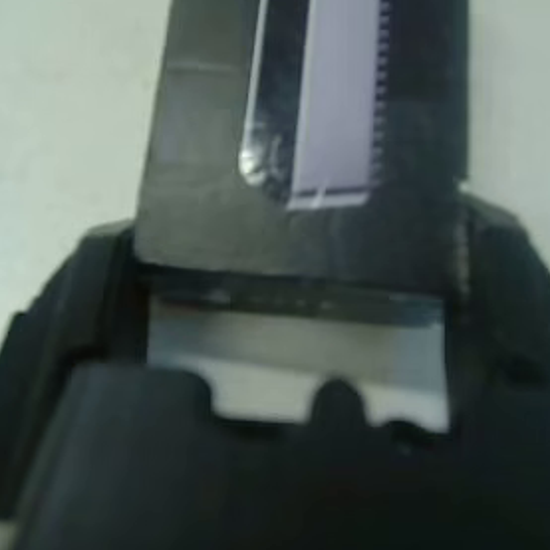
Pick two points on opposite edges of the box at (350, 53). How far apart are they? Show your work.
Physical span ~ 5.3 cm
Opposite edges: (165, 47), (465, 57)
Span in pixels = sqrt((465 - 165)**2 + (57 - 47)**2) = 300 px
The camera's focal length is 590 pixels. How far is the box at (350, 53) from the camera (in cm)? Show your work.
Distance from the camera = focal length * physical span / span in pixels = 590 * 5.3 / 300 = 10.4 cm
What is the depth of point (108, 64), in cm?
14.1
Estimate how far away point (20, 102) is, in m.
0.133
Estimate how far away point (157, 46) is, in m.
0.146
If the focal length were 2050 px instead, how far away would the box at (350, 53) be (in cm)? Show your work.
Distance from the camera = focal length * physical span / span in pixels = 2050 * 5.3 / 300 = 36.2 cm
